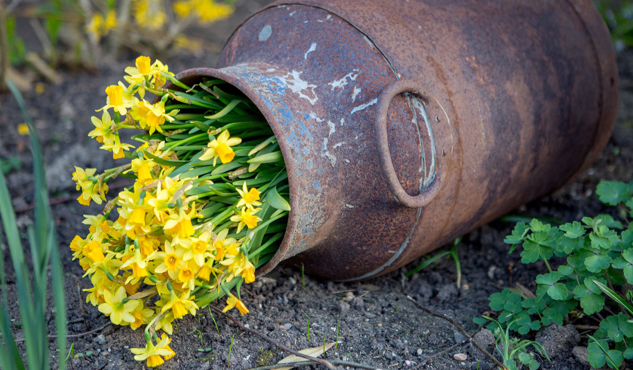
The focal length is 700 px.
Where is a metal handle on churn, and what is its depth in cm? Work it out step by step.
Location: (385, 147)
Edges: (388, 86), (409, 207)
Size in the image = sqrt((409 - 388)**2 + (207 - 86)**2) = 123 px
Physical size ~ 12.9 cm
Depth = focal length * physical size / size in the image = 700 * 12.9 / 123 = 73.4 cm
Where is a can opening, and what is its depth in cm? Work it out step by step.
Location: (282, 147)
Edges: (219, 69), (287, 249)
Size in the image = sqrt((287 - 219)**2 + (249 - 69)**2) = 192 px
Physical size ~ 20.4 cm
Depth = focal length * physical size / size in the image = 700 * 20.4 / 192 = 74.4 cm
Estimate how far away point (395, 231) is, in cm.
79.1
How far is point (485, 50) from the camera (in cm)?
84.3
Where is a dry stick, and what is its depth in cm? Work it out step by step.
Location: (72, 335)
Edges: (15, 341), (109, 325)
Size in the image = sqrt((109 - 15)**2 + (341 - 325)**2) = 95 px
Physical size ~ 10.2 cm
Depth = focal length * physical size / size in the image = 700 * 10.2 / 95 = 75.2 cm
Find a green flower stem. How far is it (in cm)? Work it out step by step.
Location: (185, 140)
Edges: (164, 146), (206, 135)
Size in the image = sqrt((206 - 164)**2 + (146 - 135)**2) = 43 px
Physical size ~ 4.6 cm
Depth = focal length * physical size / size in the image = 700 * 4.6 / 43 = 74.9 cm
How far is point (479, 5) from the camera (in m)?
0.873
